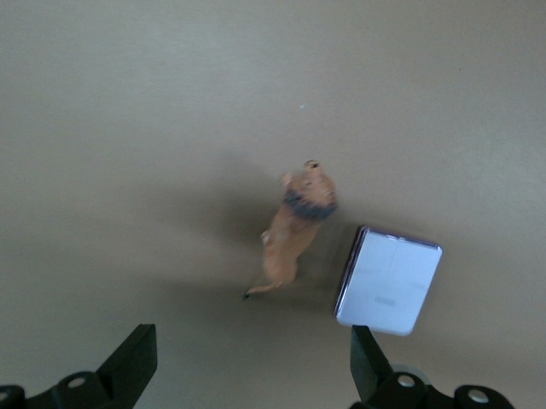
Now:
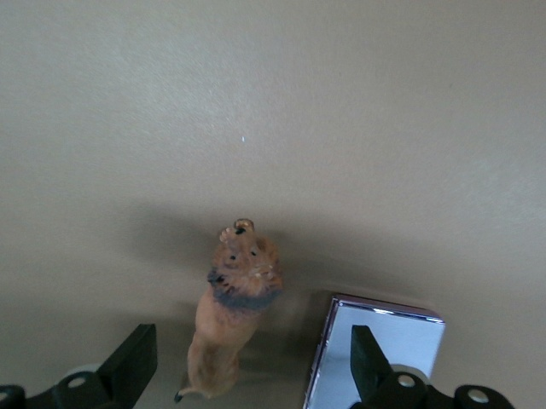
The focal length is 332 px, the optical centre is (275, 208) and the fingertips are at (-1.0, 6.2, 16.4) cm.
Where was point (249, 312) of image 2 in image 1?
[316, 221]
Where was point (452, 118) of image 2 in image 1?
[459, 94]
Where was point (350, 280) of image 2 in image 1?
[373, 218]
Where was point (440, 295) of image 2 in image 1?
[440, 231]
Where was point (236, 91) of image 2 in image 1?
[298, 70]
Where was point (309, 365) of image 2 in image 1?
[340, 278]
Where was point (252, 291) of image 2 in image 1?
[322, 204]
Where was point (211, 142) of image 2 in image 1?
[277, 108]
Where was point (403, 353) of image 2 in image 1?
[410, 271]
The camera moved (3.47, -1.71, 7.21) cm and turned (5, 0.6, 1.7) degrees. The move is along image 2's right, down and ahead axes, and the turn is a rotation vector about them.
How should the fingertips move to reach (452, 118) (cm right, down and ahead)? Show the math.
In image 1: (459, 94)
Lens distortion: small
Without the rotation = (459, 94) rotated by (-5, -0.6, -1.7) degrees = (447, 121)
Disparity in x = 447 - 452 = -5 px, too small to triangulate
Depth by eye ≈ 20.7 cm
Right of the camera ≈ 11.2 cm
Down from the camera ≈ -5.7 cm
Offset = (right, down, depth) - fingertips = (11.2, -5.7, 20.7) - (-1.0, 6.2, 16.4) = (12.2, -11.9, 4.3) cm
Between the fingers? no
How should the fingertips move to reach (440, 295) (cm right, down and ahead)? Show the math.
In image 1: (440, 231)
Lens distortion: small
Without the rotation = (440, 231) rotated by (-5, -0.6, -1.7) degrees = (438, 255)
Disparity in y = 255 - 295 = -40 px
Pixels from centre = 255 - 208 = 47 px
Depth = (focal length · move down - pixels from centre · move ahead) / disparity = (332 · (-1.71) - 47 · 7.21) / (-40) = (-567.72 - 338.87) / (-40) = -906.59 / (-40) = 22.7 cm
Right of the camera = (x - centre x) · depth / focal length = (440 - 275) · 22.7 / 332 = 11.3 cm
Down from the camera = (y - centre y) · depth / focal length = (295 - 208) · 22.7 / 332 = 5.9 cm
Offset = (right, down, depth) - fingertips = (11.3, 5.9, 22.7) - (-1.0, 6.2, 16.4) = (12.3, -0.3, 6.3) cm
Between the fingers? no
